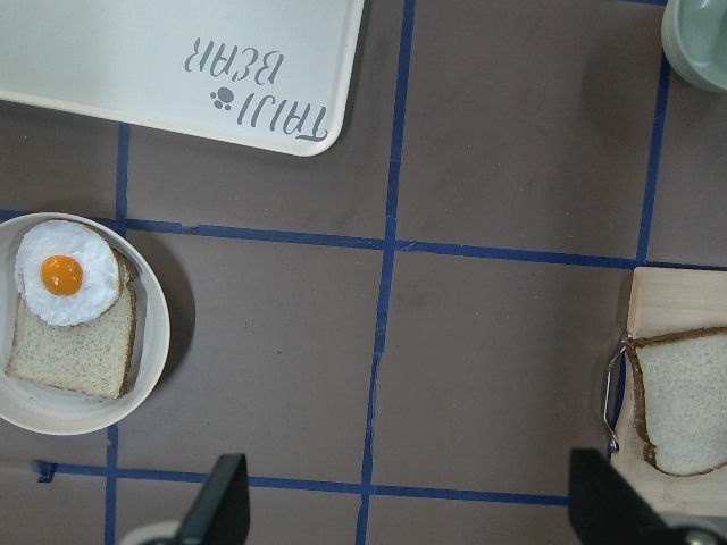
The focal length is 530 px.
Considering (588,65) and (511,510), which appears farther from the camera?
(511,510)

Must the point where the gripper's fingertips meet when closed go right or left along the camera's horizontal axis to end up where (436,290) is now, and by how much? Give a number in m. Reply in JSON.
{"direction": "right", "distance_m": 0.054}

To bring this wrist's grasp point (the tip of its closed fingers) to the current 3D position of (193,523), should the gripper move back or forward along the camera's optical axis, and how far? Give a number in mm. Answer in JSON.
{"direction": "back", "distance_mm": 49}

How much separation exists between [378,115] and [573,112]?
17.5 centimetres

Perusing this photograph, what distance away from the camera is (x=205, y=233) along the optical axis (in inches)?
18.97

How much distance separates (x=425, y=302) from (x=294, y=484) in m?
0.22

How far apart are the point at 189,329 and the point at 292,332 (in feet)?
0.31

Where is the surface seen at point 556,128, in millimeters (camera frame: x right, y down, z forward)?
(172, -130, 478)

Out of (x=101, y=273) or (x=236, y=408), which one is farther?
(x=236, y=408)

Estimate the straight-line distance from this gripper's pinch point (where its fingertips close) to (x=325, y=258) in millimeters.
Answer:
337

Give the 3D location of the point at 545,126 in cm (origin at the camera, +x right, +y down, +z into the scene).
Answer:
(16.3, -13.2, 47.7)

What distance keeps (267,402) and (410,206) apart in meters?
0.23

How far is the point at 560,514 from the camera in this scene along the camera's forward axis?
0.52m

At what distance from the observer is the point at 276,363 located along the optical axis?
1.629 feet

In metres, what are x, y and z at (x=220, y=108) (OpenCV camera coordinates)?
(-0.128, -0.145, 0.467)

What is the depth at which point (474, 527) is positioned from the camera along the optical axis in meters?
0.52

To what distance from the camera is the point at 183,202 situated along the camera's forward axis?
478mm

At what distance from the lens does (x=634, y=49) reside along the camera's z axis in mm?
471

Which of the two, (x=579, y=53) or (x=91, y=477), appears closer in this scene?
(x=579, y=53)

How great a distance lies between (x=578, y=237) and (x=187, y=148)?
36.5 centimetres

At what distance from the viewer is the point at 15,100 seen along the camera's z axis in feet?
1.50

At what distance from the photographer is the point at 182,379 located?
1.629 feet

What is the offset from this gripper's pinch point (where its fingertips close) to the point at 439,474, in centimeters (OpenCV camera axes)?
(5.9, 13.8, 35.2)

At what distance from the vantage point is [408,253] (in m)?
0.49

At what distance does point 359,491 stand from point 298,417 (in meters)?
0.10
